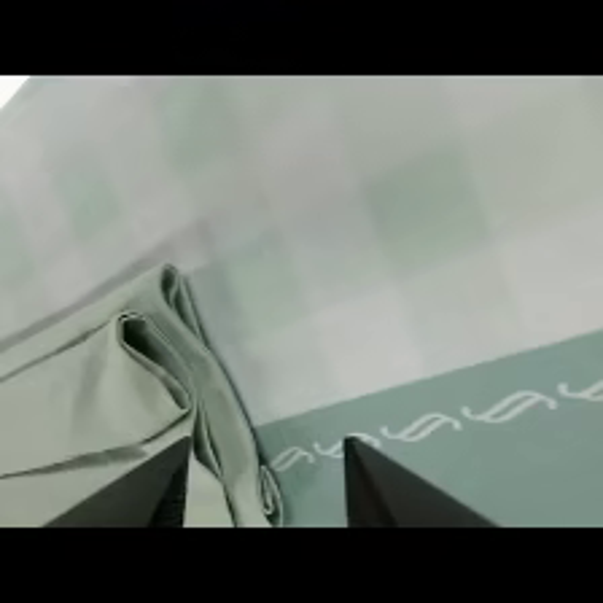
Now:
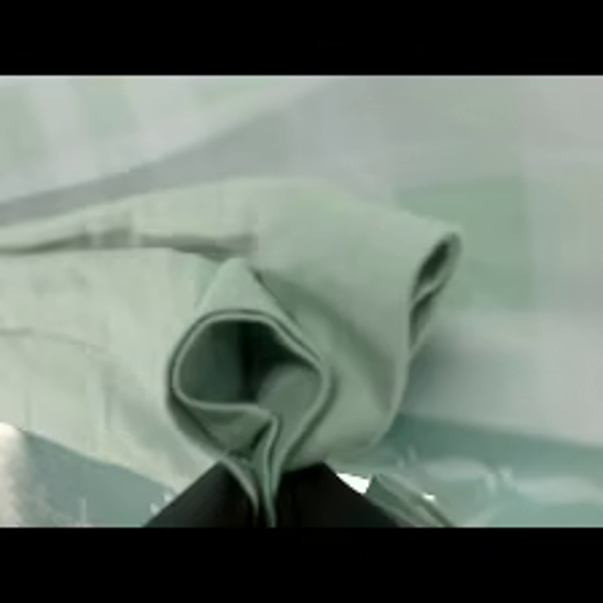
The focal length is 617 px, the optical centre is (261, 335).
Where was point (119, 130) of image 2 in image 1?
out of view
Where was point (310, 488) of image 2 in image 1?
on the gripper
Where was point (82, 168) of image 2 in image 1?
out of view
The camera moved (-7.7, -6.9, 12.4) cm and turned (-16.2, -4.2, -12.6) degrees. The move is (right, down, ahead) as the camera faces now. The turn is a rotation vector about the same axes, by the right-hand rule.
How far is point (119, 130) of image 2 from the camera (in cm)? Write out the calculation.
Same point in image 1: out of view, so can't triangulate
Estimated depth ≈ 27.4 cm
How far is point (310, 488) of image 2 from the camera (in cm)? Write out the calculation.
Same point in image 1: it moves with the camera, so can't triangulate
Estimated depth ≈ 15.2 cm
